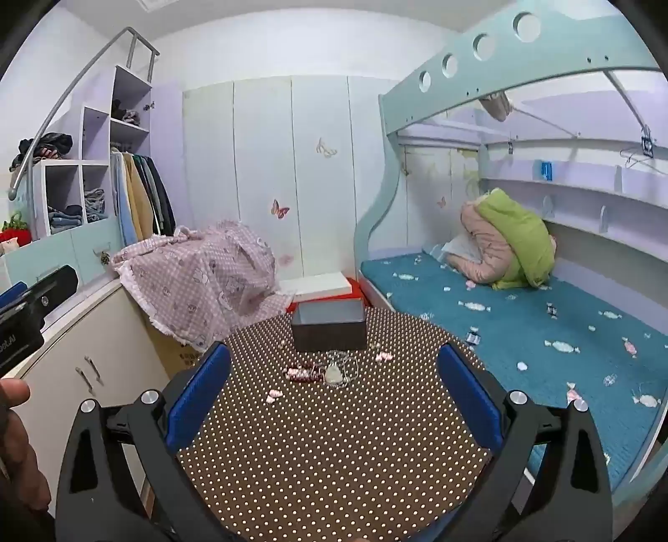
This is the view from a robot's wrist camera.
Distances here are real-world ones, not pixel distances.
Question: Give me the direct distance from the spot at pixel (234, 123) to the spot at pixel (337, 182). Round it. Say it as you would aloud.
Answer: Eighty-three centimetres.

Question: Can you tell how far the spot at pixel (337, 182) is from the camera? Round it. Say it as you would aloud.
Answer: One hundred sixty-eight centimetres.

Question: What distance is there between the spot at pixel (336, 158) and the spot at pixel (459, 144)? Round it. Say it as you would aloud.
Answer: One hundred two centimetres.

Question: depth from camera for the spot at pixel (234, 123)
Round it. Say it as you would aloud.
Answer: One hundred forty-two centimetres.

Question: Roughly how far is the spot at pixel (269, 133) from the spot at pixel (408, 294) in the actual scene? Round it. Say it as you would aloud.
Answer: One hundred thirty-three centimetres.

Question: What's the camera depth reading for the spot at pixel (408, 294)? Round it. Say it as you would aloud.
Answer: One hundred thirty-three centimetres.

